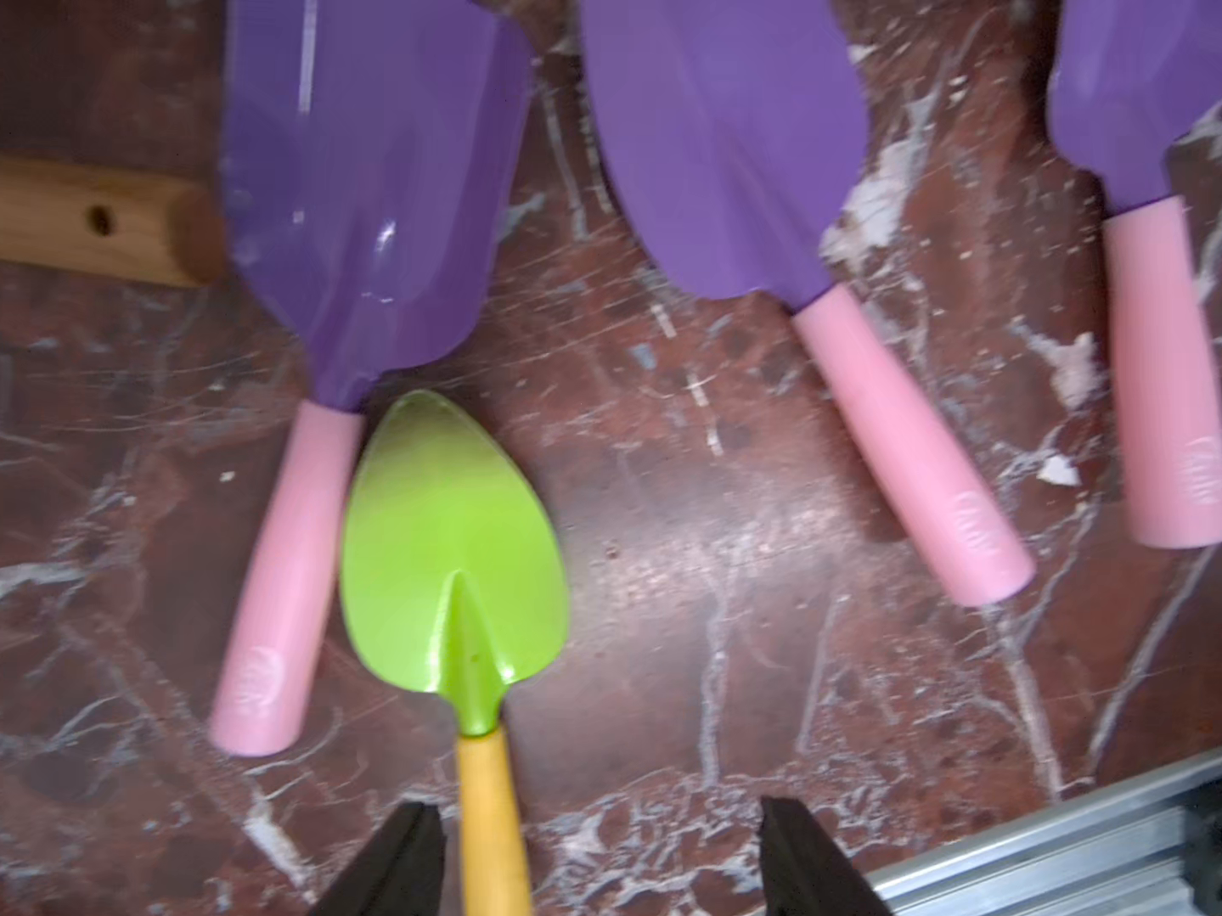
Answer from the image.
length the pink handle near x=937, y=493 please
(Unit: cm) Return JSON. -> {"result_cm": 10.1}
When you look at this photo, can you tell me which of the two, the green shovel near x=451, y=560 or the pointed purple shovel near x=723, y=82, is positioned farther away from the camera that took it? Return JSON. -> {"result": "green shovel"}
